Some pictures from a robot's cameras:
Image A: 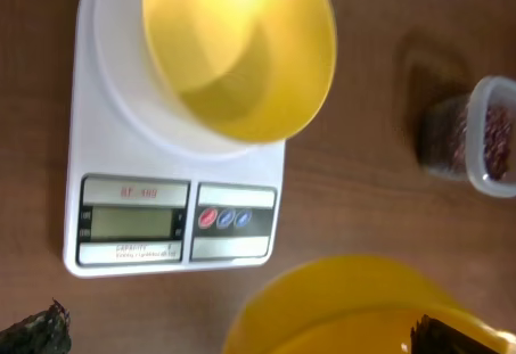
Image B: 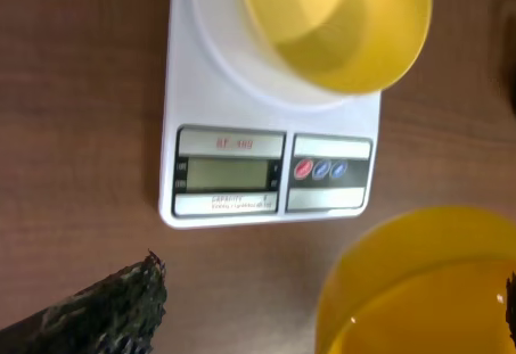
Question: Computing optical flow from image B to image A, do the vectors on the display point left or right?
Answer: Left

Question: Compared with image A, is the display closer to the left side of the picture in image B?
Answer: No

